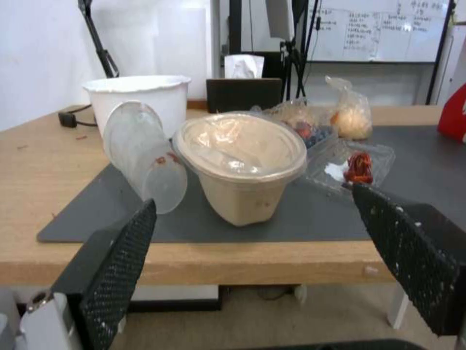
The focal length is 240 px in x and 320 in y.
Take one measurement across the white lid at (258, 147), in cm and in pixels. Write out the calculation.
Real size ≈ 15.2 cm
Opposite edges: (176, 147), (305, 147)
Apparent size = 305 − 176 = 129 px
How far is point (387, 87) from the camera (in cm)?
265.9
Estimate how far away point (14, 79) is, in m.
0.802
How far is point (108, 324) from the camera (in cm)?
7.6
